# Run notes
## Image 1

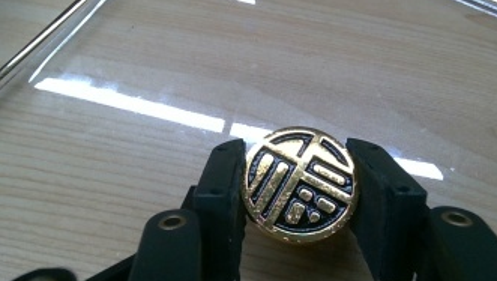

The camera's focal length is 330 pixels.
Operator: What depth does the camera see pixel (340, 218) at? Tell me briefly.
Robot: Depth: 8.0 centimeters.
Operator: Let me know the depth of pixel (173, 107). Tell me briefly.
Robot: 13.3 centimeters, roughly.
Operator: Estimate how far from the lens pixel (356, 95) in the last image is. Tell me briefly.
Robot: 13.0 centimeters.
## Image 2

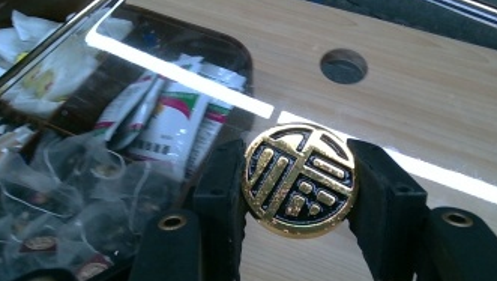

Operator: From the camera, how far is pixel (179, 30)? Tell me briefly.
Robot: Around 29.1 centimeters.
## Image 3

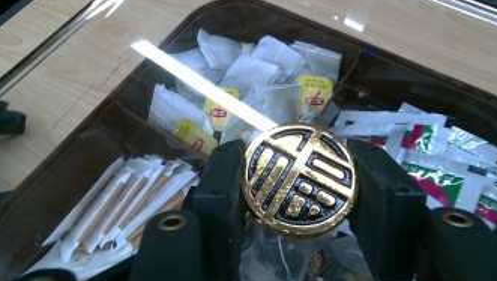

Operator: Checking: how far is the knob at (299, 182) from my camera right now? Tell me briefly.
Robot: Looks like 8.7 centimeters.
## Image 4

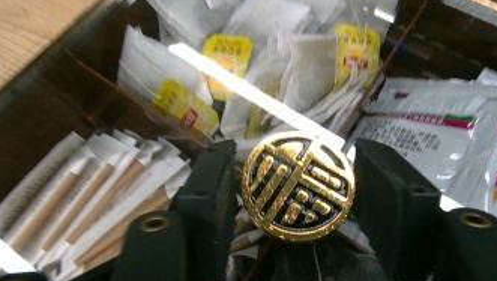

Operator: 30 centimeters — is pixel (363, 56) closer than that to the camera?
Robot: Yes.
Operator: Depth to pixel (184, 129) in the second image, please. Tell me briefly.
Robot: Maybe 24.7 centimeters.
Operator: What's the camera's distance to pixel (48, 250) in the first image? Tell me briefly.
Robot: About 11.5 centimeters from the camera.
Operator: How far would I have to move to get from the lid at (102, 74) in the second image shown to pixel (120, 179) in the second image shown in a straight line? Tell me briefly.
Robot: Approximately 11.1 centimeters.
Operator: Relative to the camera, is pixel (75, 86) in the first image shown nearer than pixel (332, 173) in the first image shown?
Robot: No.
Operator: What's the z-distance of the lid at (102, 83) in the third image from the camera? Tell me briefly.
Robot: Close to 31.4 centimeters.
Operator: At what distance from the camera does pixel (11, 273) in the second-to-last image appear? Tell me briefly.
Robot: Looks like 19.7 centimeters.
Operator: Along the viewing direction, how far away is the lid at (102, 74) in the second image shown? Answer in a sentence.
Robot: I'd estimate 28.5 centimeters.
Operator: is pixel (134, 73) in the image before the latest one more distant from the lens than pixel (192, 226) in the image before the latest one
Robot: Yes.
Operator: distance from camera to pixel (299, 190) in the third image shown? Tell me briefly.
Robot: Maybe 8.6 centimeters.
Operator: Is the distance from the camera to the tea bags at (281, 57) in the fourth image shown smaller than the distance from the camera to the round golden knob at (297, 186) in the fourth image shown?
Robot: No.
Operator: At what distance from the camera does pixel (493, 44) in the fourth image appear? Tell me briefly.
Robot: 15.1 centimeters, roughly.
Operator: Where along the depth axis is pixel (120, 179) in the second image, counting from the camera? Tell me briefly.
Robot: Looks like 22.1 centimeters.
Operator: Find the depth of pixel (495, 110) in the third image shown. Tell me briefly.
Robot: Estimated at 19.1 centimeters.
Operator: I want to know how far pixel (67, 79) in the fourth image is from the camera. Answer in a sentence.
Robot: It's 15.8 centimeters away.
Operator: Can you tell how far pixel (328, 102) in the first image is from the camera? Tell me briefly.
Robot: Estimated at 13.0 centimeters.
